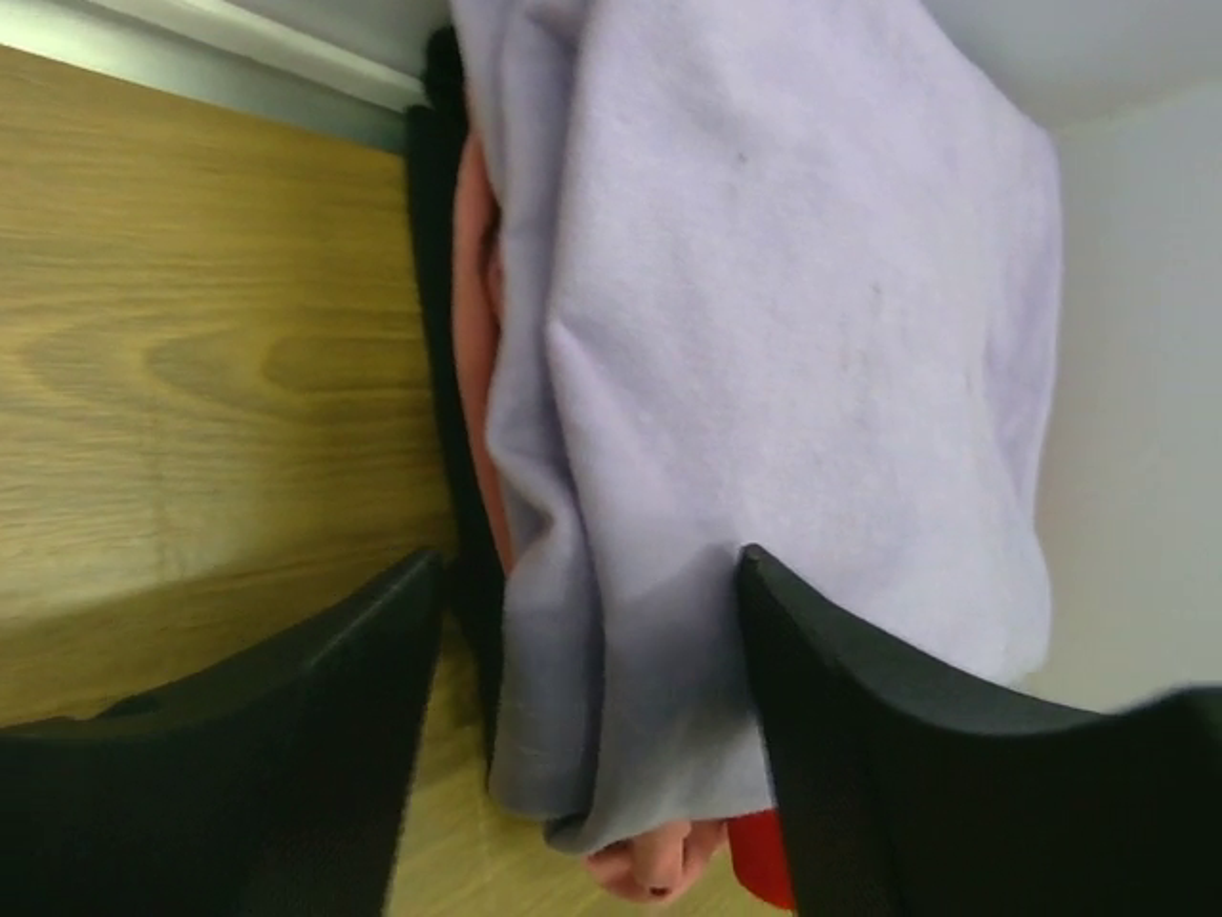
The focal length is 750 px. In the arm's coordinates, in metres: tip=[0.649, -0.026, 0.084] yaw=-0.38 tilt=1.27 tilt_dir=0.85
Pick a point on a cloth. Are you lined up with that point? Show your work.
Cloth: pixel (783, 218)
Going straight down, the gripper lands at: (585, 561)
Offset right in the image ≈ 0.021 m
Offset up in the image ≈ 0.070 m
Image right, in the arm's axes = (cos(yaw), sin(yaw)) = (cos(-0.38), sin(-0.38)) = (0.929, -0.371)
Image up, in the arm's axes = (-sin(yaw), cos(yaw)) = (0.371, 0.929)
Move = offset right · image right + offset up · image up = 0.021 · (0.929, -0.371) + 0.070 · (0.371, 0.929) = (0.045, 0.057) m
New position = tip + move = (0.649, -0.026) + (0.045, 0.057) = (0.694, 0.031) m
Length of the move = √(0.045² + 0.057²) = 0.073 m
Lined up (within 0.02 m)? 0.073 ≥ 0.02, so no
